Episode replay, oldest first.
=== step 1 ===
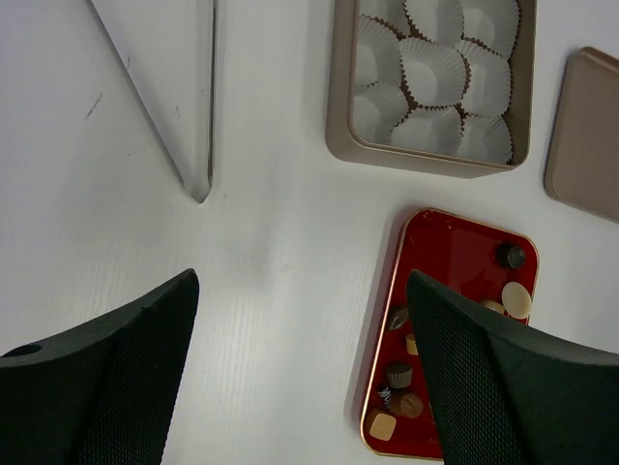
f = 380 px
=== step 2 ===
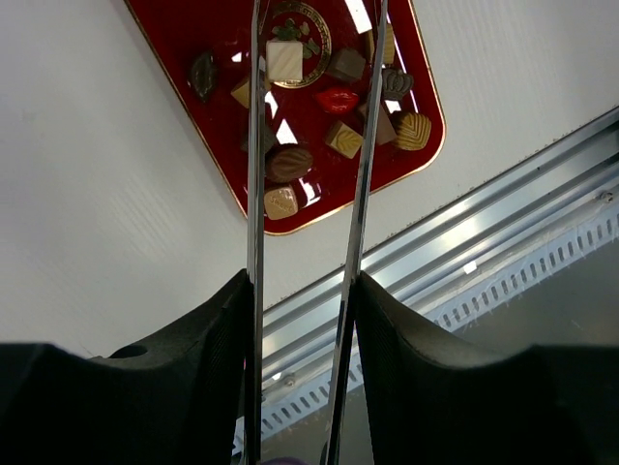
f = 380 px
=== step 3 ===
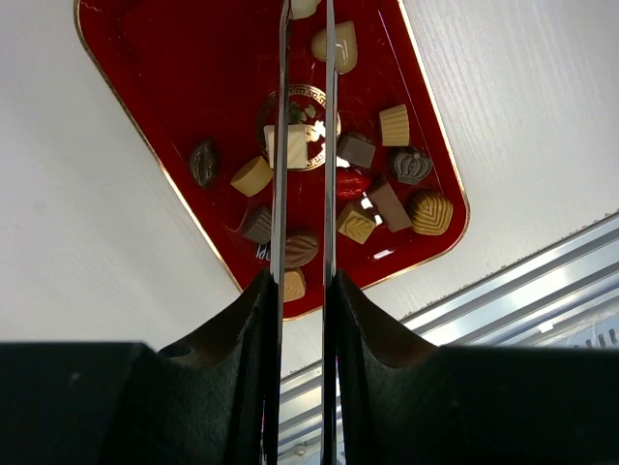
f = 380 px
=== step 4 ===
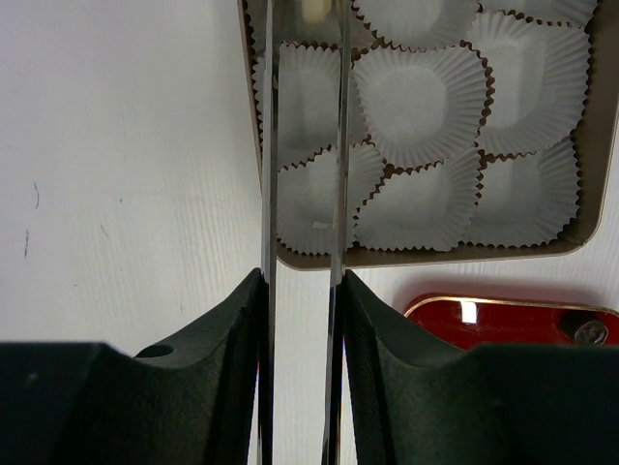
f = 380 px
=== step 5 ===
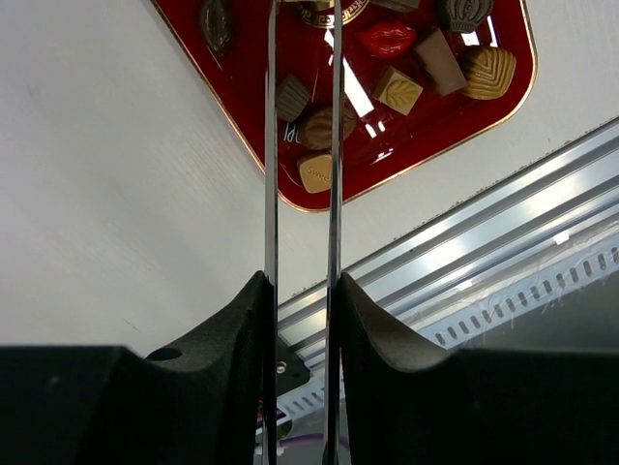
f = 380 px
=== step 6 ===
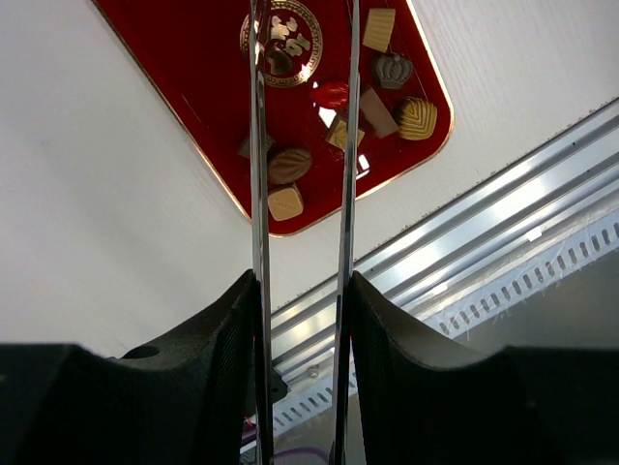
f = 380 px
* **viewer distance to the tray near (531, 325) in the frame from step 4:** 28.6 centimetres
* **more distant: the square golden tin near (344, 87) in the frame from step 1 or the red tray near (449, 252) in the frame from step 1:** The red tray
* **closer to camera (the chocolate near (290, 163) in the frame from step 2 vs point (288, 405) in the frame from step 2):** The chocolate near (290, 163) in the frame from step 2
